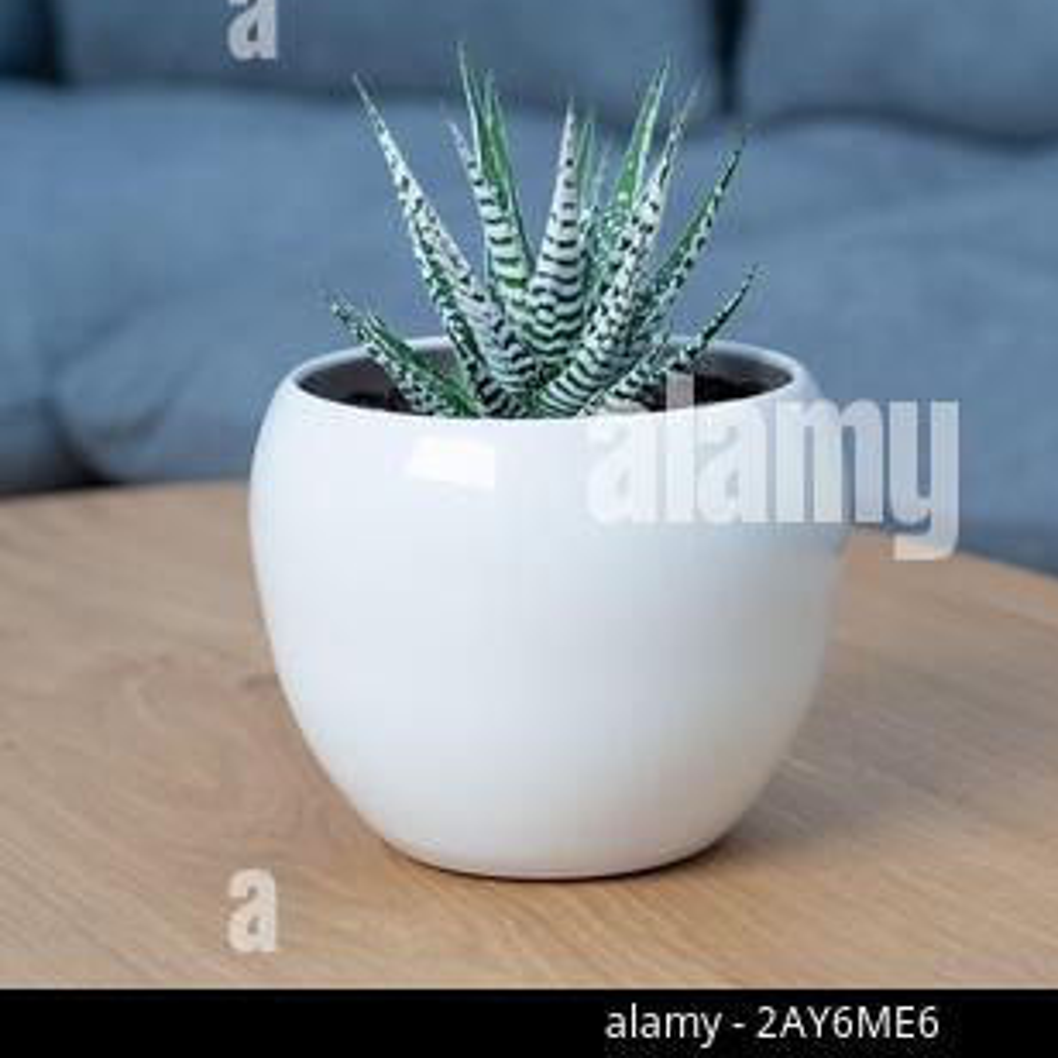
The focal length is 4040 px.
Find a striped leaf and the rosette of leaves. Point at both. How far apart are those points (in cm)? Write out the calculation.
Striped leaf: at (455, 279), depth ≈ 80.3 cm
Rosette of leaves: at (554, 283), depth ≈ 80.1 cm
Gap in the image plane ≈ 2.0 cm
Depth gap = 80.3 - 80.1 = 0.2 cm
Total distance = √(gap in the image plane² + depth gap²) = √(2.0² + 0.2²) = 2.0 cm
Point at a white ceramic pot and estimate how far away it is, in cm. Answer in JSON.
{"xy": [527, 626], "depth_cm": 79.0}
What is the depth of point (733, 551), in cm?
79.8
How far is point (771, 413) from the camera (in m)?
0.802
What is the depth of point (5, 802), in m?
0.861
